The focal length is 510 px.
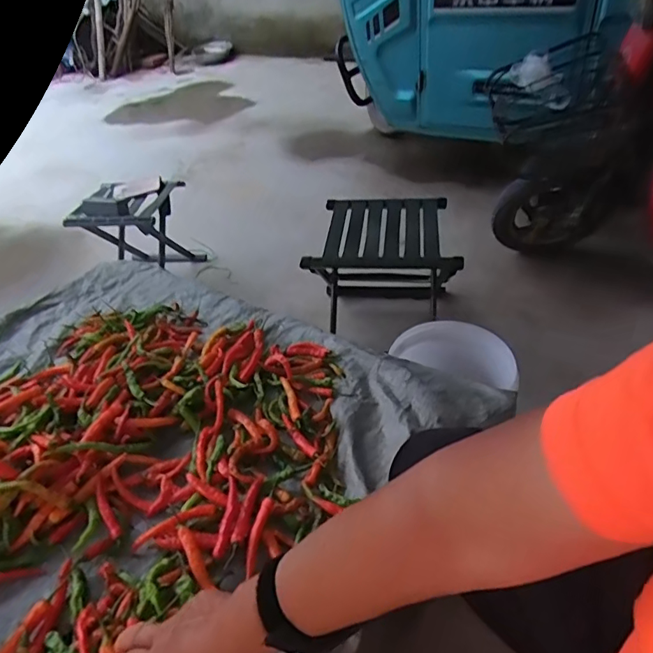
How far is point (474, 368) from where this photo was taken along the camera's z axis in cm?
111.5

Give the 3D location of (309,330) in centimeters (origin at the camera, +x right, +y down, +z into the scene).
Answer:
(-3.3, 0.8, 100.6)

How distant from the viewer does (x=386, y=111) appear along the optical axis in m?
2.10

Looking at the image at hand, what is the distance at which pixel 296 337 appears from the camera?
3.323 feet

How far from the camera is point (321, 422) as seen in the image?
790mm

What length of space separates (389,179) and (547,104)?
830 millimetres

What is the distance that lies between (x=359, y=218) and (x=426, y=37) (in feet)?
2.37

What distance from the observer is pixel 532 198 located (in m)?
1.60

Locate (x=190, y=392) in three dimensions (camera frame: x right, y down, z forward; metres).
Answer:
(-0.215, 0.104, 0.807)

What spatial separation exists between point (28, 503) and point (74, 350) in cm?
36.8

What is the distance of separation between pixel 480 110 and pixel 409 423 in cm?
155.9

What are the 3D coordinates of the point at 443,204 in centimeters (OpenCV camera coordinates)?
(31.6, -33.0, 138.0)

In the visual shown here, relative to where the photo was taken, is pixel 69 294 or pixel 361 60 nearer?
pixel 69 294

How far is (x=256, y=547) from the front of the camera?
609mm

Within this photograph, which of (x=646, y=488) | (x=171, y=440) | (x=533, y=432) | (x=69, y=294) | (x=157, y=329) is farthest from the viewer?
(x=69, y=294)

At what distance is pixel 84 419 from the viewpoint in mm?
781

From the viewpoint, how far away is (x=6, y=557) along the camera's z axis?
619 millimetres

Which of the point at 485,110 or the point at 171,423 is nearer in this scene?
the point at 171,423

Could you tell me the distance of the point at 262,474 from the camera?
72.2 cm

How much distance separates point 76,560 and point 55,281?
1345mm

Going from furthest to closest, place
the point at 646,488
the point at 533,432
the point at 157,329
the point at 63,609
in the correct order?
1. the point at 157,329
2. the point at 63,609
3. the point at 533,432
4. the point at 646,488

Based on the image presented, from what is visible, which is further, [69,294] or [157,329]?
[69,294]

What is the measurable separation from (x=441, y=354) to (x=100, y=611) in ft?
2.65
